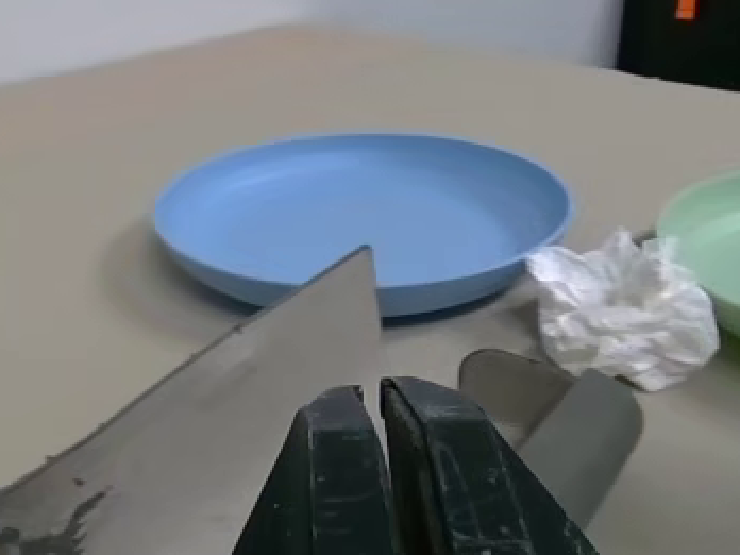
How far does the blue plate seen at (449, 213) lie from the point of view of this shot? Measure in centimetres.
39.7
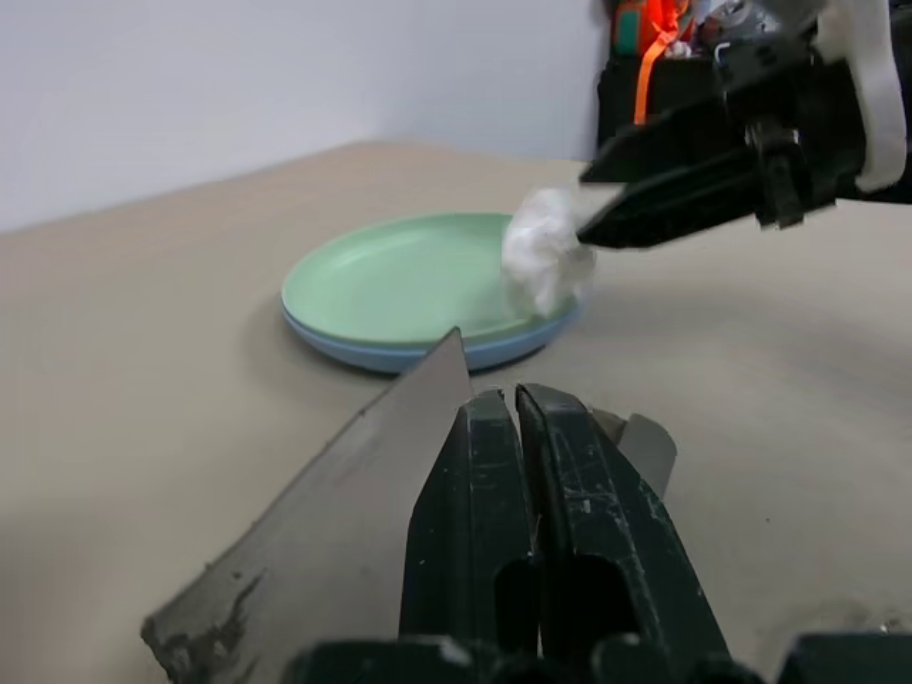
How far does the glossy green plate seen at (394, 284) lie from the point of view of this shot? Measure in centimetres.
37.0
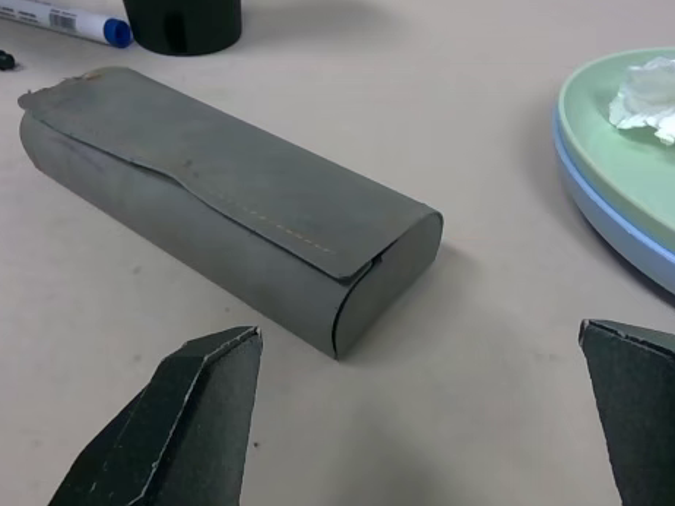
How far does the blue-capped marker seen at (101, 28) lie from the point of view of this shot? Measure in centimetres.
28.8
